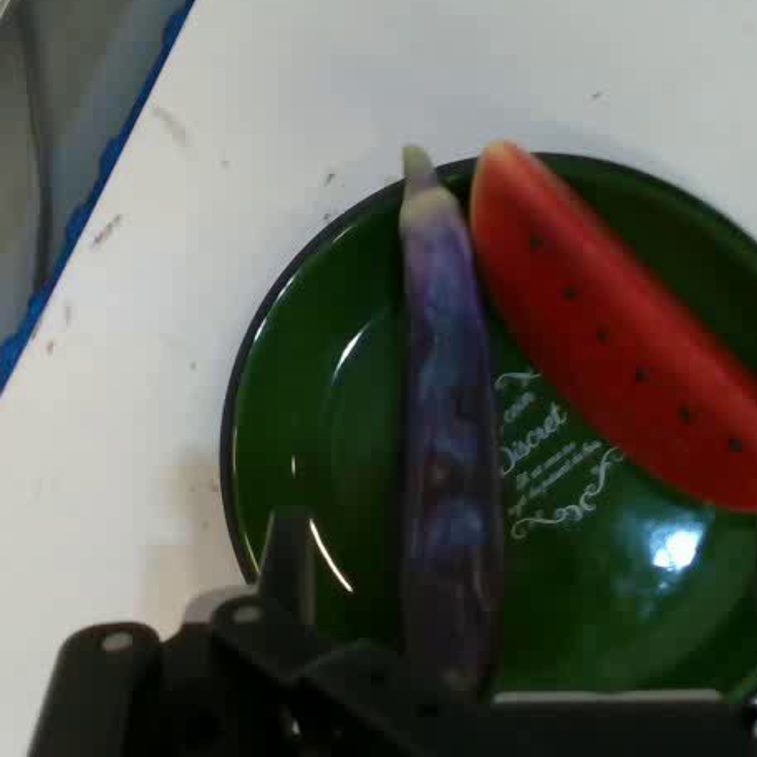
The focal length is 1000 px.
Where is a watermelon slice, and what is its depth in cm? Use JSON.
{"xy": [626, 343], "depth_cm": 34.1}
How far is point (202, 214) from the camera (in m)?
0.436
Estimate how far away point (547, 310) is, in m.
0.366
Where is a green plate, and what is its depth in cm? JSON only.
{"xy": [312, 441], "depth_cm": 40.5}
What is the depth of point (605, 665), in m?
0.374
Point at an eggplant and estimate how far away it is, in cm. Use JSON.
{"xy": [446, 459], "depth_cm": 35.4}
